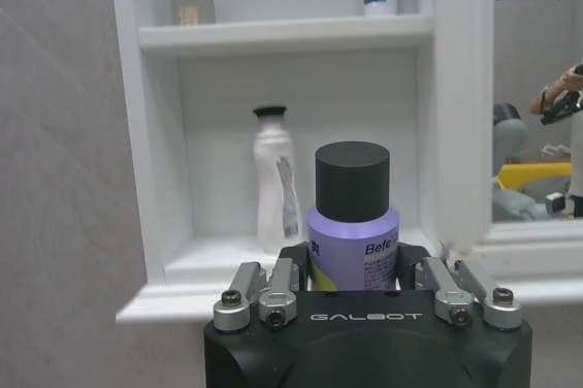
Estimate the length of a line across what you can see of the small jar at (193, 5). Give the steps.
Physical size ≈ 3.6 cm
Edge pixels: (176, 7), (213, 4)
Size in pixels = √((213 - 176)² + (7 - 4)²) = 37 px
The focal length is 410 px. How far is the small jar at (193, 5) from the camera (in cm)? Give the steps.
Depth = focal length · physical size / size in pixels = 410 · 3.6 / 37 = 39.9 cm
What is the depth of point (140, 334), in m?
0.495
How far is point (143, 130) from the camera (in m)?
0.361
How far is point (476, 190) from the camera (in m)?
0.370
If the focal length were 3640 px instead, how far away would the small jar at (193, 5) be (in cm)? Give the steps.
Depth = focal length · physical size / size in pixels = 3640 · 3.6 / 37 = 354.2 cm
